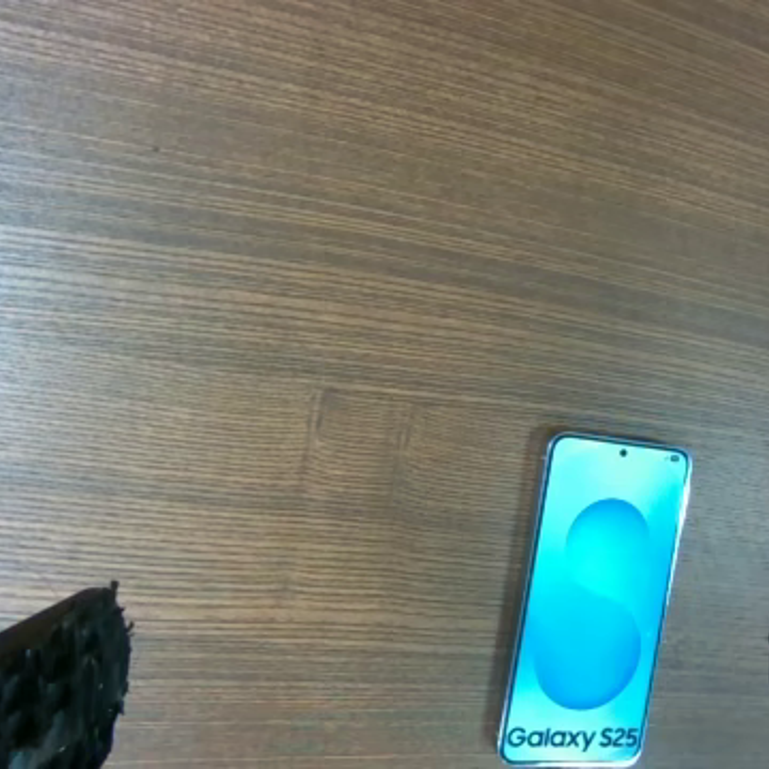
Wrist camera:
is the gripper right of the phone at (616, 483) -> no
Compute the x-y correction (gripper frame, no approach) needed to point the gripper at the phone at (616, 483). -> right 6.7 centimeters, down 10.0 centimeters
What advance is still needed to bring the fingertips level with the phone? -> 18.3 centimeters
